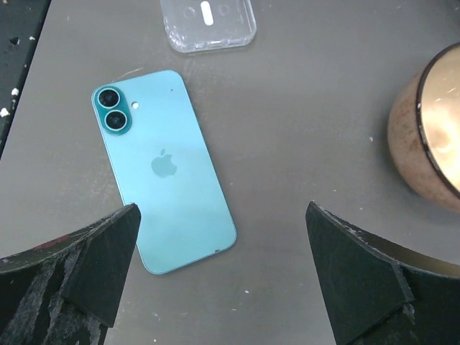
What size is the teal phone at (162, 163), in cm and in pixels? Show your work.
Actual size ≈ 14.6 cm
Edge pixels: (134, 77), (194, 261)
Apparent size = √((194 - 134)² + (261 - 77)²) = 194 px
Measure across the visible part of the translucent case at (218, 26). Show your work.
Actual size ≈ 7.8 cm
Edge pixels: (164, 26), (256, 26)
Apparent size = 256 - 164 = 92 px
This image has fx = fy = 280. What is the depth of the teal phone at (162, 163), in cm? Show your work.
Distance from the camera = focal length · actual size / apparent size = 280 · 14.6 / 194 = 21.1 cm
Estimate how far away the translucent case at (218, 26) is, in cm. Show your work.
Distance from the camera = focal length · actual size / apparent size = 280 · 7.8 / 92 = 23.7 cm
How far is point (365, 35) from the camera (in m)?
0.266
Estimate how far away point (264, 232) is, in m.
0.220
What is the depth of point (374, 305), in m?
0.081
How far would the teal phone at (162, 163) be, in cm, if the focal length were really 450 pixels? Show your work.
Distance from the camera = focal length · actual size / apparent size = 450 · 14.6 / 194 = 33.9 cm
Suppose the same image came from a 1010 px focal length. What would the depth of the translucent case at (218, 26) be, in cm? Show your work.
Distance from the camera = focal length · actual size / apparent size = 1010 · 7.8 / 92 = 85.6 cm
